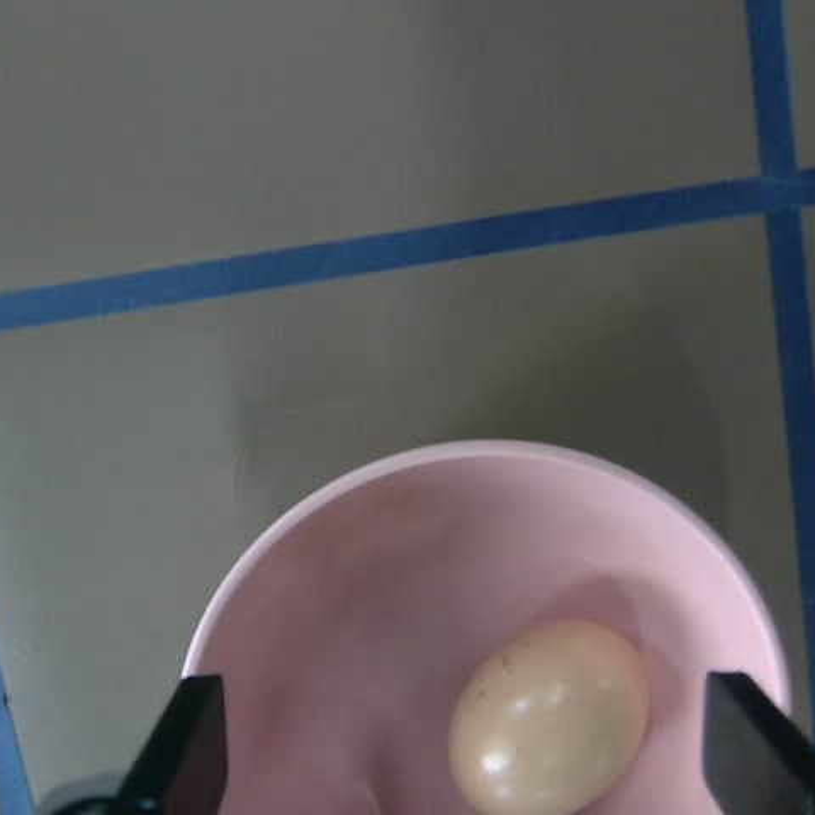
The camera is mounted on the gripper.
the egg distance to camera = 19 cm
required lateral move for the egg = right
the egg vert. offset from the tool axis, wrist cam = down by 2 cm
